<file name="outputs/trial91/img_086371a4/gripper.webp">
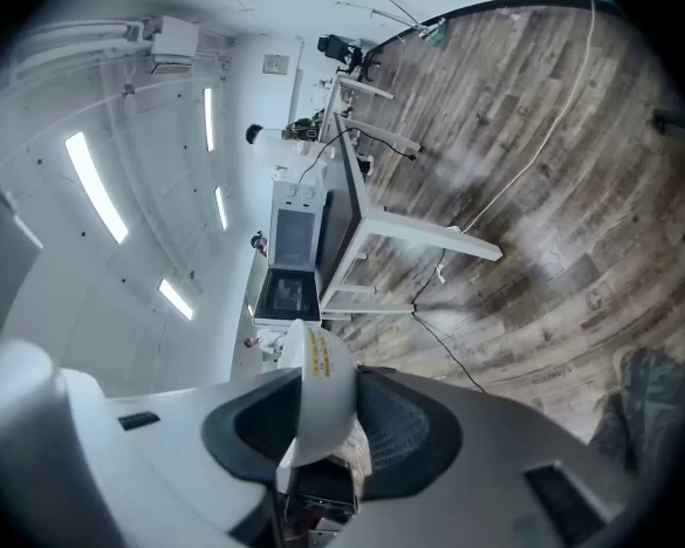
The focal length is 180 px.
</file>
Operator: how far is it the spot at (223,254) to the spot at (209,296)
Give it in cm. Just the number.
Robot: 133.6
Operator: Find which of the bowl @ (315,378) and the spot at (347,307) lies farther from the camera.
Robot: spot at (347,307)
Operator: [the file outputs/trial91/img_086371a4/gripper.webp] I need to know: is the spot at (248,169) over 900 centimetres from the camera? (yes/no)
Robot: no
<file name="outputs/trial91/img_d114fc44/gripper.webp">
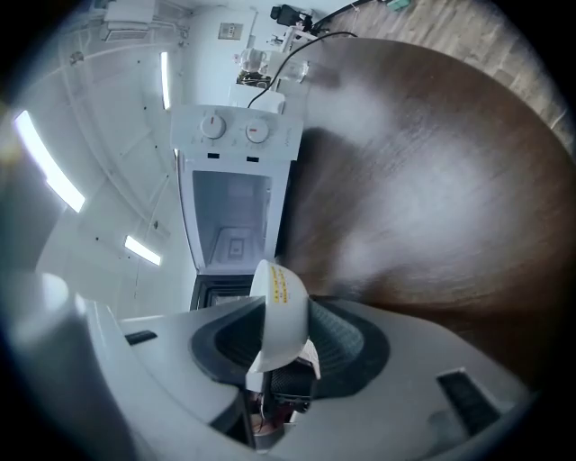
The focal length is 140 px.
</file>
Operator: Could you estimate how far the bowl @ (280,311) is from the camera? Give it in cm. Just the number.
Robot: 8.8
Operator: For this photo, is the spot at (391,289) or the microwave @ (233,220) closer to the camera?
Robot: spot at (391,289)
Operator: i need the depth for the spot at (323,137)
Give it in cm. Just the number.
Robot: 18.1
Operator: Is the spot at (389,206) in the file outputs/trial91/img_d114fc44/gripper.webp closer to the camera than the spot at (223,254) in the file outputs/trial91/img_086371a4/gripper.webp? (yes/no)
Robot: yes
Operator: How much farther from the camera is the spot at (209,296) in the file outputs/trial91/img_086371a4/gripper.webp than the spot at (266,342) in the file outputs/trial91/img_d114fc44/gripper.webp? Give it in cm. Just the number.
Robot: 359.7
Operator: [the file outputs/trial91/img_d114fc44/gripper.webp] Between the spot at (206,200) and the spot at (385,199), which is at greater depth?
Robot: spot at (206,200)
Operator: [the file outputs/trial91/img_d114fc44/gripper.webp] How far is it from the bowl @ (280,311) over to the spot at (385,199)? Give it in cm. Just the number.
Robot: 11.8
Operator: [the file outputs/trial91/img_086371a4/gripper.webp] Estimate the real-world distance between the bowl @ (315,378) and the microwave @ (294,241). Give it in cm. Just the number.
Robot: 80.0
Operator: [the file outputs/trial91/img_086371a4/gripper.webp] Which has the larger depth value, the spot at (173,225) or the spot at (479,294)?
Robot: spot at (173,225)
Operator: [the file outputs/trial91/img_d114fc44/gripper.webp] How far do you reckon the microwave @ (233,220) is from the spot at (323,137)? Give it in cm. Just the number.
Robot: 50.9
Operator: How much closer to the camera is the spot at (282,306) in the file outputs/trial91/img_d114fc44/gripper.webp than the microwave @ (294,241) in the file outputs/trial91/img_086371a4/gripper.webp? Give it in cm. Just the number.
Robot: 73.5
